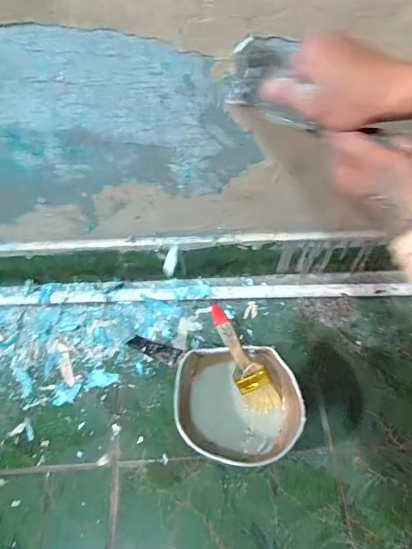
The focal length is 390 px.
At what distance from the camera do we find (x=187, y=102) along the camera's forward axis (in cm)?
41.2

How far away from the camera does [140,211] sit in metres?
0.554

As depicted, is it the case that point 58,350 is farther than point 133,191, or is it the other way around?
point 58,350

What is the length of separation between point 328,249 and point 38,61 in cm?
48.0

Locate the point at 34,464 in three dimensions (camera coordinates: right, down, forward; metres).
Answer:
(-0.239, 0.265, 0.539)

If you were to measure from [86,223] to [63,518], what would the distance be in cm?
40.3

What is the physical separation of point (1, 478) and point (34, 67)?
51.6 cm

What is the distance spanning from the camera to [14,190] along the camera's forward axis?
1.659 feet

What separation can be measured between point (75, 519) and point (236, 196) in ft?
1.592

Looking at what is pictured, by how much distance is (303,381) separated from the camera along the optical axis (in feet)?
1.986

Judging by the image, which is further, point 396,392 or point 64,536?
point 396,392

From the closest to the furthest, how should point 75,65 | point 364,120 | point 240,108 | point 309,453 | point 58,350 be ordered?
point 364,120, point 75,65, point 240,108, point 309,453, point 58,350

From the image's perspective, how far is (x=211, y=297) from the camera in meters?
0.666

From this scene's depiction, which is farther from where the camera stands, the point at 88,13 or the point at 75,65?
the point at 75,65

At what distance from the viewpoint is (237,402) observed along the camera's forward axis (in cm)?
58.5

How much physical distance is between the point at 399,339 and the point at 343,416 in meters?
0.167

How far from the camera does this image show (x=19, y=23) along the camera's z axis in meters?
0.339

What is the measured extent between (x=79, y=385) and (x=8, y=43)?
1.492 feet

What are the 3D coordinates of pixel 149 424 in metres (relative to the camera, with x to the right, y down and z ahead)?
(-0.083, 0.221, 0.571)

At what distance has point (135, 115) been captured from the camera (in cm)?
42.3

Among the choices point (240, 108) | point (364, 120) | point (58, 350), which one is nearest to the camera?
point (364, 120)

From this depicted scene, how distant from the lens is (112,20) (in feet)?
1.117

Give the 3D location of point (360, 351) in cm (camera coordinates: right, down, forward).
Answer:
(25.3, 12.6, 63.5)
